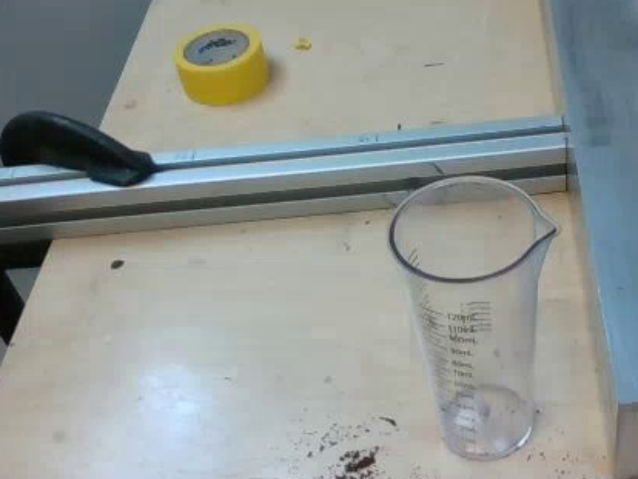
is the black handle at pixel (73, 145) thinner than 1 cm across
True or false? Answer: False
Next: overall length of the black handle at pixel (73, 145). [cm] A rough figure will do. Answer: Approx. 9 cm
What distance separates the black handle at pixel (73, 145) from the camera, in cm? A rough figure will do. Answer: Approx. 50 cm
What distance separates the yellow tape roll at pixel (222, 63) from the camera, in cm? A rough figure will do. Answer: Approx. 59 cm
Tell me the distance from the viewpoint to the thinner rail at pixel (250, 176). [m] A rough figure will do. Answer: Approx. 0.50 m
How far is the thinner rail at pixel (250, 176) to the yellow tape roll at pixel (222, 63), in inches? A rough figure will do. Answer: Approx. 5 in
